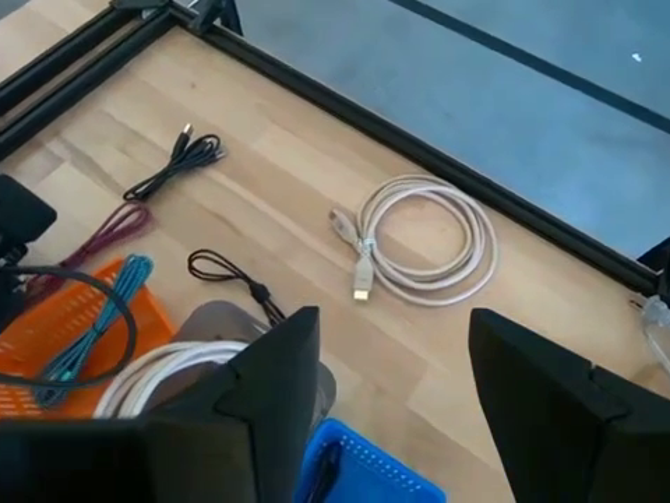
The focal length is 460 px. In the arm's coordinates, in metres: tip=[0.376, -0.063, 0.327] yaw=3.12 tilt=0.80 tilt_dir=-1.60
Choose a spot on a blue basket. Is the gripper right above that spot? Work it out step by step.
Blue basket: pixel (376, 479)
Where the gripper would land: (366, 427)
Offset right in the picture ≈ 0.009 m
Offset up in the picture ≈ -0.045 m
Picture right, in the arm's axes = (cos(yaw), sin(yaw)) = (cos(3.12), sin(3.12)) = (-1.000, 0.022)
Picture up, in the arm's axes = (-sin(yaw), cos(yaw)) = (-0.022, -1.000)
Move = offset right * picture right + offset up * picture up = 0.009 * (-1.000, 0.022) + (-0.045) * (-0.022, -1.000) = (-0.008, 0.045) m
Goal = tip + move = (0.376, -0.063) + (-0.008, 0.045) = (0.368, -0.018) m
Distance to move = sqrt((-0.008)^2 + 0.045^2) = 0.046 m
Lined up (within 0.02 m)? 0.046 >= 0.02, so no
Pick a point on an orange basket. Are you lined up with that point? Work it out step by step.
Orange basket: pixel (46, 329)
Where the gripper would land: (366, 427)
Offset right in the picture ≈ -0.295 m
Offset up in the picture ≈ 0.079 m
Picture right, in the arm's axes = (cos(yaw), sin(yaw)) = (cos(3.12), sin(3.12)) = (-1.000, 0.022)
Picture up, in the arm's axes = (-sin(yaw), cos(yaw)) = (-0.022, -1.000)
Move = offset right * picture right + offset up * picture up = -0.295 * (-1.000, 0.022) + 0.079 * (-0.022, -1.000) = (0.293, -0.085) m
Goal = tip + move = (0.376, -0.063) + (0.293, -0.085) = (0.669, -0.148) m
Distance to move = sqrt(0.293^2 + (-0.085)^2) = 0.305 m
Lined up (within 0.02 m)? 0.305 >= 0.02, so no
